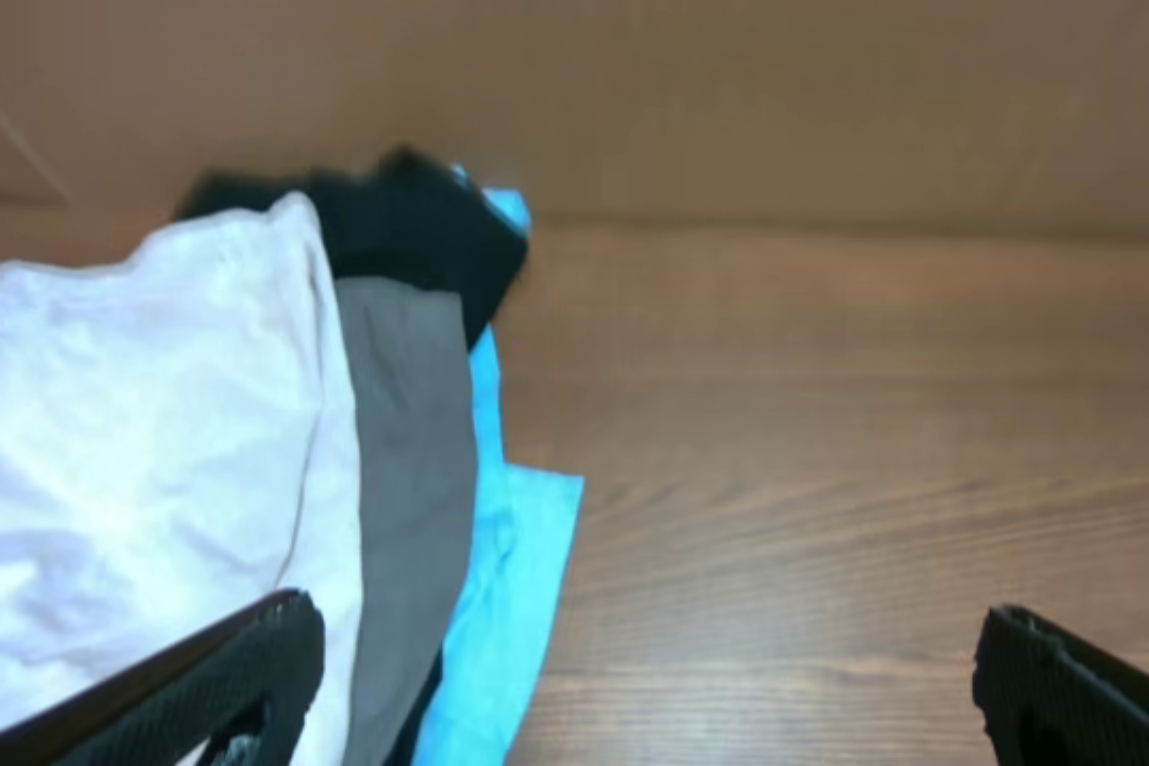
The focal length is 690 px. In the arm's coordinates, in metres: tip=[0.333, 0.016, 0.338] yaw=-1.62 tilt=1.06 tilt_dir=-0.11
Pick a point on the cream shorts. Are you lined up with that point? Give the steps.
Cream shorts: at (141, 428)
Going straight down, the gripper lands: below the picture
Error right in the picture ≈ -0.278 m
Error up in the picture ≈ 0.184 m
Picture right, in the arm's axes = (cos(yaw), sin(yaw)) = (cos(-1.62), sin(-1.62)) = (-0.049, -0.999)
Picture up, in the arm's axes = (-sin(yaw), cos(yaw)) = (0.999, -0.049)
Move = error right × picture right + error up × picture up = -0.278 × (-0.049, -0.999) + 0.184 × (0.999, -0.049) = (0.197, 0.269) m
New position = tip + move = (0.333, 0.016) + (0.197, 0.269) = (0.530, 0.285) m
Distance to move = √(0.197² + 0.269²) = 0.333 m
Lined up (within 0.02 m)? 0.333 ≥ 0.02, so no
